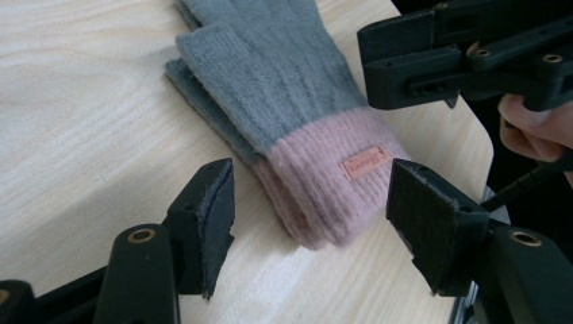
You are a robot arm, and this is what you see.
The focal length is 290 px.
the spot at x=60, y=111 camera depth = 12 cm
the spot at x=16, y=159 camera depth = 10 cm
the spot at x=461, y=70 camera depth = 13 cm
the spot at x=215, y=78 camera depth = 14 cm
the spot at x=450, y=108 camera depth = 29 cm
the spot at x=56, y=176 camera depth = 11 cm
